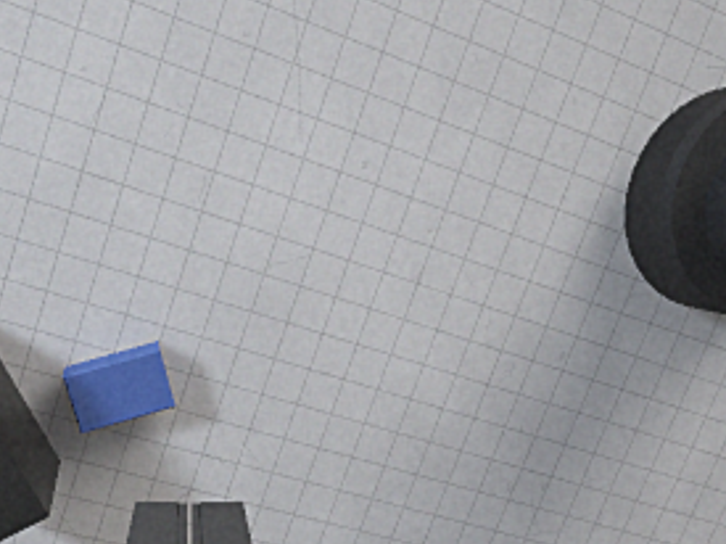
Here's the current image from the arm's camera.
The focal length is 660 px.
Q: How far does the camera sit from the block located at (117, 386)?
A: around 8.6 inches
Q: The spot at (88, 376) vs the spot at (547, 336), which is nearer the lens?
A: the spot at (88, 376)
Q: Please report the distance between the lens and the spot at (629, 516).
A: around 12.7 inches
Q: Estimate depth: the spot at (194, 175).
A: around 9.2 inches
Q: Between the spot at (629, 516) and the block located at (117, 386), how far is it?
A: around 9.3 inches
Q: Distance, the spot at (175, 151) to the spot at (547, 336)?
A: around 6.7 inches
Q: 4 inches: is the spot at (175, 151) farther than that from the camera? Write 1 for yes and 0 for no.
A: 1
Q: Looking at this photo, what's the depth of the spot at (275, 505)?
A: around 10.3 inches
